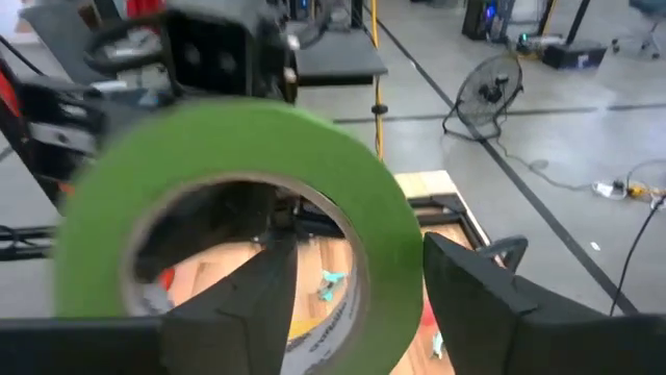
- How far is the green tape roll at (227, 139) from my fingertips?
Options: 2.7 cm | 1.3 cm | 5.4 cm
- 5.4 cm
